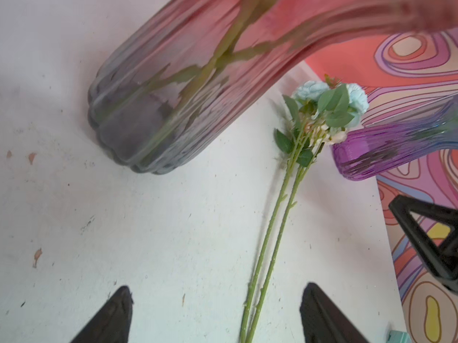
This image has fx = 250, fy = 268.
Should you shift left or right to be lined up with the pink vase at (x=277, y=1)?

To bring the tool in line with the pink vase at (x=277, y=1), nudge it right.

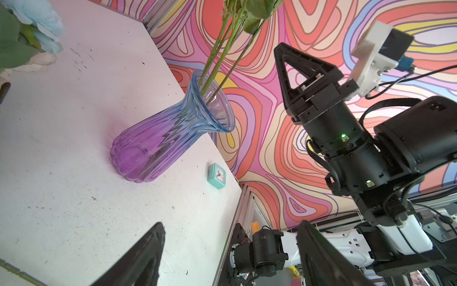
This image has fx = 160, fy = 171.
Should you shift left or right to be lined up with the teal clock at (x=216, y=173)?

To bring the tool in line with the teal clock at (x=216, y=173), nudge it left.

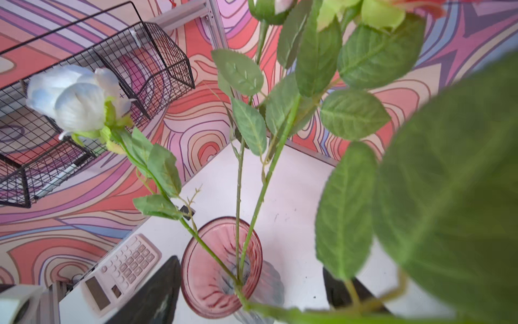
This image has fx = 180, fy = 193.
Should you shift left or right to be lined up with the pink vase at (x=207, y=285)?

To bring the tool in line with the pink vase at (x=207, y=285), nudge it left.

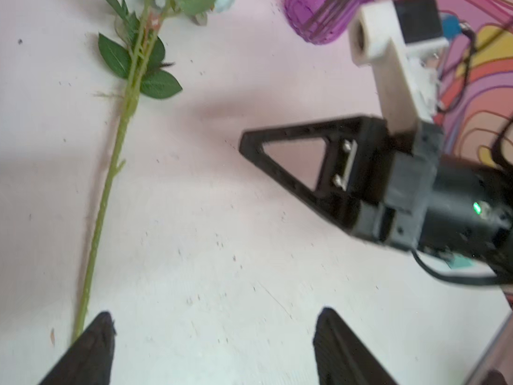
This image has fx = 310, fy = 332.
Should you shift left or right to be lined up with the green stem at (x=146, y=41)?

To bring the tool in line with the green stem at (x=146, y=41), nudge it left.

